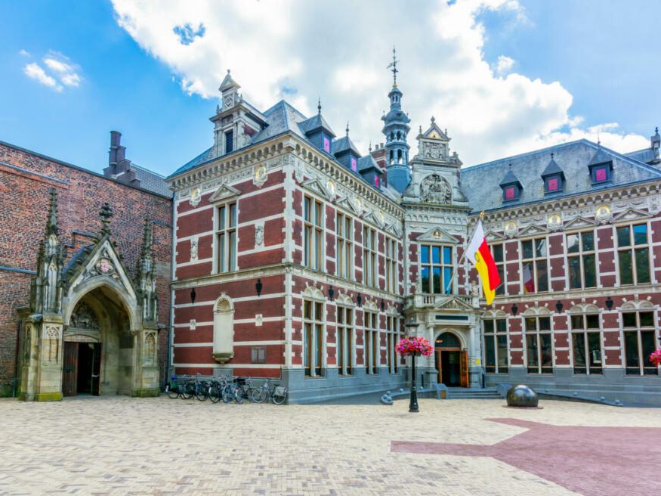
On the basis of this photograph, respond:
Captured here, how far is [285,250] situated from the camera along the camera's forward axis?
20.4 metres

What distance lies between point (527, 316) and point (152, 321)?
19795mm

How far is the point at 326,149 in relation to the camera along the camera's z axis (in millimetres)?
24262

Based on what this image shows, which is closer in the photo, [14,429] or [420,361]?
[14,429]

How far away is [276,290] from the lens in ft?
66.9

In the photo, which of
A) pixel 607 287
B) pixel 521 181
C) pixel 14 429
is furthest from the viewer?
pixel 521 181

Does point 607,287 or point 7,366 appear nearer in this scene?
point 7,366

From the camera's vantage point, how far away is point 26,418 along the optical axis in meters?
13.1

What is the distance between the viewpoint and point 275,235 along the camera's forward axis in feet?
68.4

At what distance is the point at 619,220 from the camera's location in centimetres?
2591

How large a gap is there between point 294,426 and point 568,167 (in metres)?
24.2

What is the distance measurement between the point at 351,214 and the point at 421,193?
6.80m

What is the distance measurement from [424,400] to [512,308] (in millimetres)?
9332

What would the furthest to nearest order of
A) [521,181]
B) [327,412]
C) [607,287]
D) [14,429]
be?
[521,181]
[607,287]
[327,412]
[14,429]

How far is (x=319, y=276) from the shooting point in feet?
72.5

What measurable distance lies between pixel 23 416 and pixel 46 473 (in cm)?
715

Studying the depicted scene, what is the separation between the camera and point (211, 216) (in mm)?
23719

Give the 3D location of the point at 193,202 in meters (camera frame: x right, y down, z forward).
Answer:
(-6.66, -2.22, 24.77)

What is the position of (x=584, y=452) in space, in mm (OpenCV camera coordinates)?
(5391, 4339, 10488)

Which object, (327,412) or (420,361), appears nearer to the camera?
(327,412)

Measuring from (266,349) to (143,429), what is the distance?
343 inches

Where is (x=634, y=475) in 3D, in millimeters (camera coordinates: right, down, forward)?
(5225, 3918, 8462)

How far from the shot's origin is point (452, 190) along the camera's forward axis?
99.3ft
